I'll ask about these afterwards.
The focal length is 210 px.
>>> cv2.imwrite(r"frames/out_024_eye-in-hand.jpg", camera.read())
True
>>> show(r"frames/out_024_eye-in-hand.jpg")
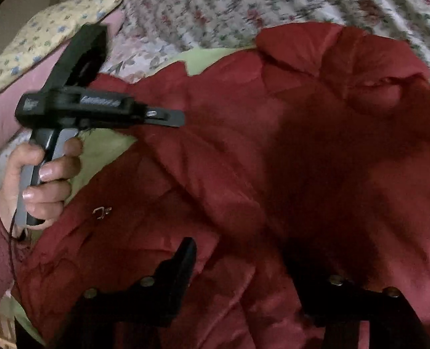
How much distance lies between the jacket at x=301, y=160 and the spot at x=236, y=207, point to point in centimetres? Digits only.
7.4

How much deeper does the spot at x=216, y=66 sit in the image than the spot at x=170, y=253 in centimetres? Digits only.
13.0

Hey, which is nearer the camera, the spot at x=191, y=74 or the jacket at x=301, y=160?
jacket at x=301, y=160

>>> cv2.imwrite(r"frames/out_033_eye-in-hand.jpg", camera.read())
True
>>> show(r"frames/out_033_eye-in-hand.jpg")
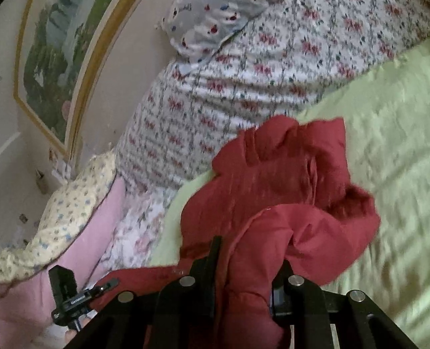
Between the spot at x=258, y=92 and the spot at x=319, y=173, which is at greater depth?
spot at x=258, y=92

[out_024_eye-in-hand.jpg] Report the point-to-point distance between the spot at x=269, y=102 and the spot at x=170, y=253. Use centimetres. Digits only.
20.0

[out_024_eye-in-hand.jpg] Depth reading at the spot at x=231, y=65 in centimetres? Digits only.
28.7

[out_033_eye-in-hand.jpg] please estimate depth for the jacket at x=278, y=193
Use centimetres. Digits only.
32.8

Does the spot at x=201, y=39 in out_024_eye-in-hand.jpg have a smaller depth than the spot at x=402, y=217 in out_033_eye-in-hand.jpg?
No.

